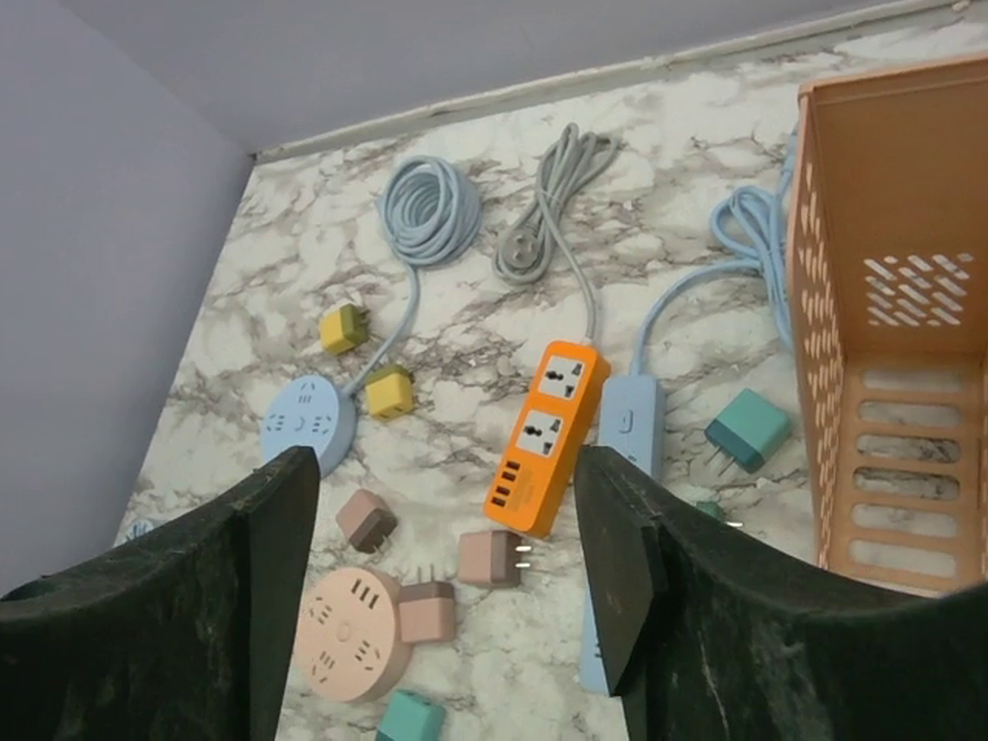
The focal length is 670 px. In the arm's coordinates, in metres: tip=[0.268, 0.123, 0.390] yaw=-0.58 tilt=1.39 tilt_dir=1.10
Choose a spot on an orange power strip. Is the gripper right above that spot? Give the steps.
Orange power strip: at (525, 493)
Where the gripper would land: (747, 629)
Gap right in the image ≈ -0.142 m
Gap up in the image ≈ 0.109 m
Image right, in the arm's axes = (cos(yaw), sin(yaw)) = (cos(-0.58), sin(-0.58)) = (0.836, -0.548)
Image up, in the arm's axes = (-sin(yaw), cos(yaw)) = (0.548, 0.836)
Move = gap right × image right + gap up × image up = -0.142 × (0.836, -0.548) + 0.109 × (0.548, 0.836) = (-0.059, 0.169) m
Goal = tip + move = (0.268, 0.123) + (-0.059, 0.169) = (0.209, 0.292) m
Length of the move = √((-0.059)² + 0.169²) = 0.179 m
Lined up (within 0.02 m)? 0.179 ≥ 0.02, so no
